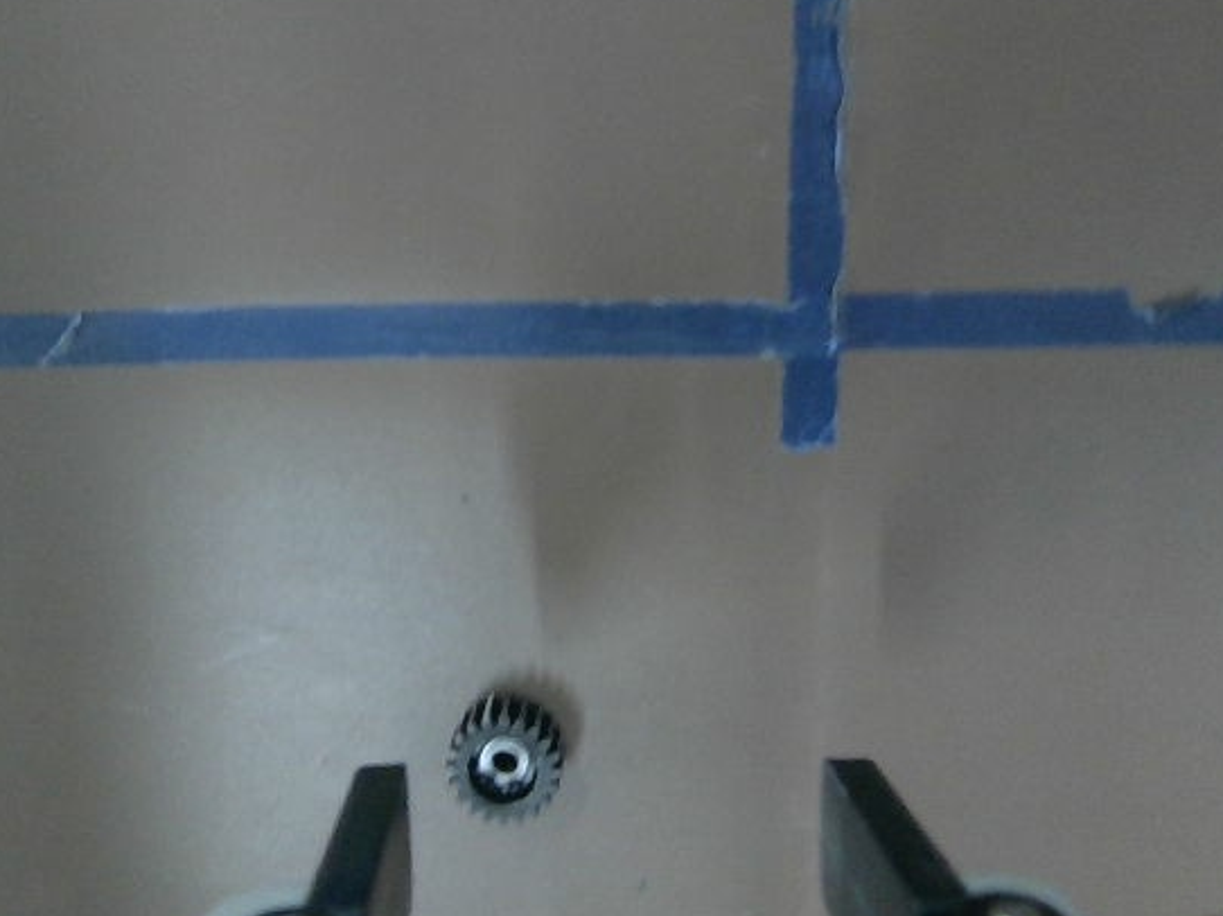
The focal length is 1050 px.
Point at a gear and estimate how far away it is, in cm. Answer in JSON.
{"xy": [508, 756], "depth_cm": 20.2}
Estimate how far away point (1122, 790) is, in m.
0.20
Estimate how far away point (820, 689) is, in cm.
19.8
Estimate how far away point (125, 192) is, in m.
0.19
